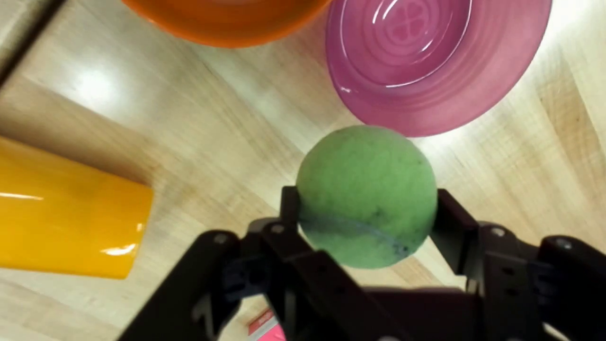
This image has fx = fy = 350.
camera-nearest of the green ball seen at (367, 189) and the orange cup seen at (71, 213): the green ball
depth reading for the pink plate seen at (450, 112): 8.4 in
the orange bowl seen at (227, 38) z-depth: 6.2 in
